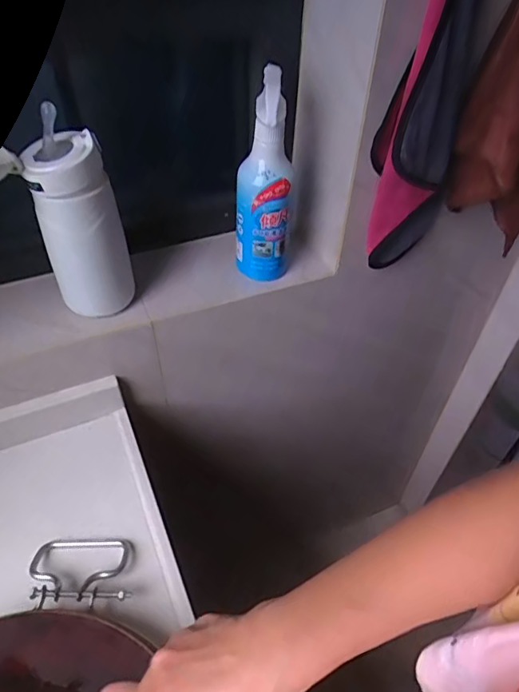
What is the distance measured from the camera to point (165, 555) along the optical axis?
1.598 ft

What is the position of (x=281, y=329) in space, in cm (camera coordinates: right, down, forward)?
(3.0, -2.2, 65.6)

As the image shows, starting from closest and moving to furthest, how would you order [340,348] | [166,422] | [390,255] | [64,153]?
[64,153] → [390,255] → [166,422] → [340,348]

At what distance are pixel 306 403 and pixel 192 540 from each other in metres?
0.293

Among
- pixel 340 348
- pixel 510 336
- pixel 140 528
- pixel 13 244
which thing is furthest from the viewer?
pixel 510 336

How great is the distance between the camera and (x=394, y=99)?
482 millimetres

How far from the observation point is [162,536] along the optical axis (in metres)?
0.500

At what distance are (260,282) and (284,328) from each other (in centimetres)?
8.1

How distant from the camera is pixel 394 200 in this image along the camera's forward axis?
542 mm

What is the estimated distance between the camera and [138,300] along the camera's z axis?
58.6 cm

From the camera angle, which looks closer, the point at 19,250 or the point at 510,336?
the point at 19,250

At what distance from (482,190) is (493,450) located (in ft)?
3.204

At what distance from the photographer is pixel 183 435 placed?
72.3 cm

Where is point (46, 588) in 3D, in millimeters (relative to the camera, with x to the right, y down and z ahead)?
(-195, 222, 446)

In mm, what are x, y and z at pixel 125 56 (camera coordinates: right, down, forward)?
(-153, -330, 556)

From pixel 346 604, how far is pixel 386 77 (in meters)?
0.459

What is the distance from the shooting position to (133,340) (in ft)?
1.874

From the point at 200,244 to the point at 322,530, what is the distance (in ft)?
2.533

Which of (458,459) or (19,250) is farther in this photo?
(458,459)

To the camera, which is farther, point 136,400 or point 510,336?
point 510,336

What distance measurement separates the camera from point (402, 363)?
2.920ft

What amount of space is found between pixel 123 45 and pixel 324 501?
0.929 m

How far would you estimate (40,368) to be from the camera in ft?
1.846
